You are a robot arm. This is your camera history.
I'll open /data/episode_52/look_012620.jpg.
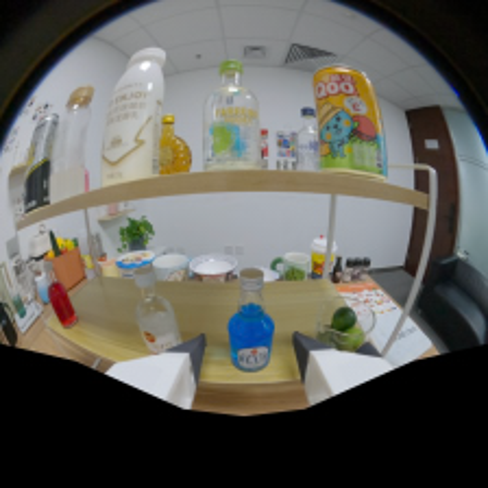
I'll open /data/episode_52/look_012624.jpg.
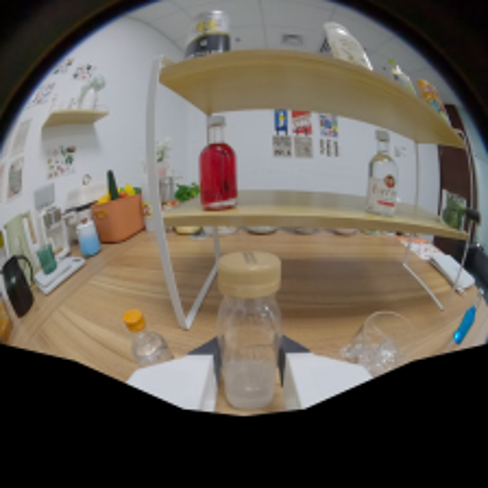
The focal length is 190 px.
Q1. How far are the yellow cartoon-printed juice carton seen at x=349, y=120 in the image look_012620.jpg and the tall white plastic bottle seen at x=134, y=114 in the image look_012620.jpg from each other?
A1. Around 14.9 cm, point to point.

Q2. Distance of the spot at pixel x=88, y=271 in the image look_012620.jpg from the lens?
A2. Depth: 57.4 cm.

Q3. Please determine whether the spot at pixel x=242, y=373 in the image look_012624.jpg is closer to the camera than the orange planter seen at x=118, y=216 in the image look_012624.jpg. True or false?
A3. True

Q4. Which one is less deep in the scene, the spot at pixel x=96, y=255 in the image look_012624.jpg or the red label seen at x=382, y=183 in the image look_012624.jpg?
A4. The red label seen at x=382, y=183 in the image look_012624.jpg is closest.

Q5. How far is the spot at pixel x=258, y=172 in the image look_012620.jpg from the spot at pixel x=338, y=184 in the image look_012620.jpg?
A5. That's roughly 4.2 cm.

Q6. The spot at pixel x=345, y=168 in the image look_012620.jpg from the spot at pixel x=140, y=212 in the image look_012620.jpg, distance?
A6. 209.4 cm or so.

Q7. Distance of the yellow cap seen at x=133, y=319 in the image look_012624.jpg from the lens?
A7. About 12.6 cm from the camera.

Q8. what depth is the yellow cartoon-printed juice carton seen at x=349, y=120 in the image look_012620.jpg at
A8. 8.7 cm, roughly.

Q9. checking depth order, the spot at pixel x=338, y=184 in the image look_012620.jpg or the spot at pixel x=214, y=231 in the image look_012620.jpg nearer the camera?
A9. The spot at pixel x=338, y=184 in the image look_012620.jpg, I think.

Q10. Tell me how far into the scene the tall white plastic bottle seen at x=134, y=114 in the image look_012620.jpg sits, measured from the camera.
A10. Roughly 9.5 cm from the viewpoint.

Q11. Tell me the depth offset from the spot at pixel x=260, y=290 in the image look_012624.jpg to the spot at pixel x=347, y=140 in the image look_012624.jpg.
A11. 149.2 cm more distance.

